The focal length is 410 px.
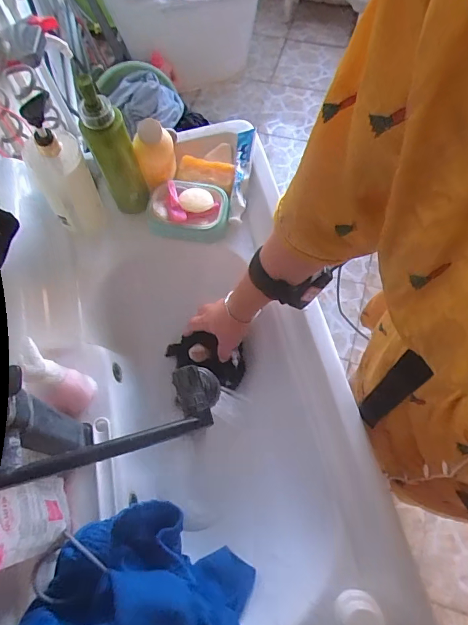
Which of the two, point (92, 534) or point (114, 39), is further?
point (114, 39)

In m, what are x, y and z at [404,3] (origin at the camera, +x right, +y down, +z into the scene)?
(0.083, -0.150, 0.199)

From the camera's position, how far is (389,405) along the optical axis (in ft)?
1.57

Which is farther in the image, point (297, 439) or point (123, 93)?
point (123, 93)

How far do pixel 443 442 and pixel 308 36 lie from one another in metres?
2.44

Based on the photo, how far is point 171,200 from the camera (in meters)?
0.71

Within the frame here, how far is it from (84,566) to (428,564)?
1.12 metres

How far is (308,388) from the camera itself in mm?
701

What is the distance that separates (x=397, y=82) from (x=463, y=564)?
4.585ft

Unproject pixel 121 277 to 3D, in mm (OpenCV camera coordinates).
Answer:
(-206, -65, 752)

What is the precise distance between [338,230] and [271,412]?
40.8 centimetres

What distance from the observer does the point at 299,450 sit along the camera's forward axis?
0.69 m

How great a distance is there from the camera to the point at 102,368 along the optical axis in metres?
0.66

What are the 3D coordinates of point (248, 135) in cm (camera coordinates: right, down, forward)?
(2.7, -32.6, 75.6)

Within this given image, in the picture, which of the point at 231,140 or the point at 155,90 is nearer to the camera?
the point at 231,140

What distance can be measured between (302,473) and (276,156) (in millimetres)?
1475

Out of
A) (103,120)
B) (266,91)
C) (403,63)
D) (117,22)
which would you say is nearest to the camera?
(403,63)

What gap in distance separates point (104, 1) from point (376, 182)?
181.7 cm

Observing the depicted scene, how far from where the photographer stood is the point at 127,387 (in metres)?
0.70

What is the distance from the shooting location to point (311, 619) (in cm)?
50.5

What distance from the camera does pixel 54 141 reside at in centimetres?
58.1

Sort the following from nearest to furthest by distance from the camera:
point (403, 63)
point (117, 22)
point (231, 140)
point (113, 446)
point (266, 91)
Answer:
point (403, 63)
point (113, 446)
point (231, 140)
point (117, 22)
point (266, 91)

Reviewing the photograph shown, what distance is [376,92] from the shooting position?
9.34 inches
